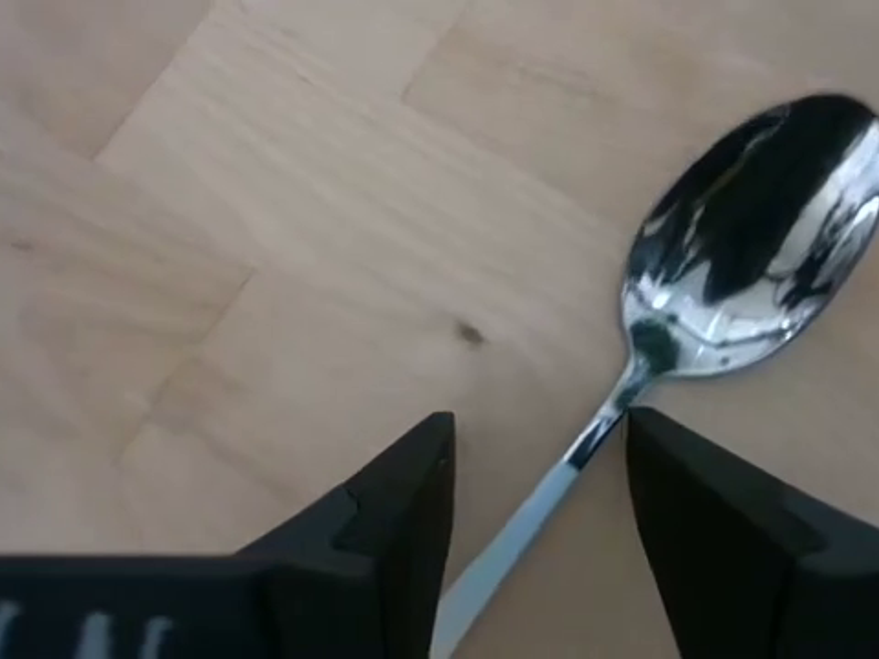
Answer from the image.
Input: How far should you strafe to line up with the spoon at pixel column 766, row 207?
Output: 1.4 inches right
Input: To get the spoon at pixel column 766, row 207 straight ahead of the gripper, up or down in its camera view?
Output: up
